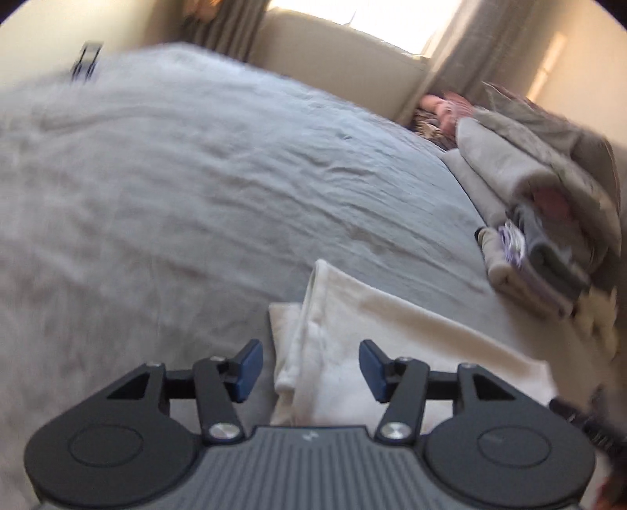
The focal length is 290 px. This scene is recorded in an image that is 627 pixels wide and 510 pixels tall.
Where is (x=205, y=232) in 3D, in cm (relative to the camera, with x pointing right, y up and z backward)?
(-10.0, 4.2, -26.8)

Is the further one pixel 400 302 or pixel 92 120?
pixel 92 120

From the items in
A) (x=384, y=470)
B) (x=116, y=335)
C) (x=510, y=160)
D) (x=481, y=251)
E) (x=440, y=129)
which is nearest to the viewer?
(x=384, y=470)

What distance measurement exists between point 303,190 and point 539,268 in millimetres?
409

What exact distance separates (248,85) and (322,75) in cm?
151.0

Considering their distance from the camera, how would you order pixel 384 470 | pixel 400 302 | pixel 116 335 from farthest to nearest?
pixel 400 302, pixel 116 335, pixel 384 470

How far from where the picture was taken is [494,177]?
674 millimetres

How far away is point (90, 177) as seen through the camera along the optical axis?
257mm

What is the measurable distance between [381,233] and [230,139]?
0.958ft

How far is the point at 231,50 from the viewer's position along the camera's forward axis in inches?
68.50

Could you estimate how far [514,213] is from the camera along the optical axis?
458 mm

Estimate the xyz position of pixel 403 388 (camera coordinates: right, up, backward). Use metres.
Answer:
(0.028, -0.034, -0.081)

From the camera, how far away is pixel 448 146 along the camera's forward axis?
4.926ft

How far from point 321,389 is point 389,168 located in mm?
603

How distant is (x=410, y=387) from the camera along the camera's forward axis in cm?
8.2

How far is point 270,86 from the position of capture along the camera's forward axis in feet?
2.97

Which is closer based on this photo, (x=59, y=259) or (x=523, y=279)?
(x=59, y=259)

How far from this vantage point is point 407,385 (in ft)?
0.27

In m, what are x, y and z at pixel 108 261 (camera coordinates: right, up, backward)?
(-0.166, 0.013, -0.202)

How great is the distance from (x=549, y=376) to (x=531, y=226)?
10.25 inches

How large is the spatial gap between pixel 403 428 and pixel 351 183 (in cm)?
47.1

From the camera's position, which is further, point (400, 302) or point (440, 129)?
point (440, 129)

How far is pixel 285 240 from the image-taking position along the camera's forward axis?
1.004 feet
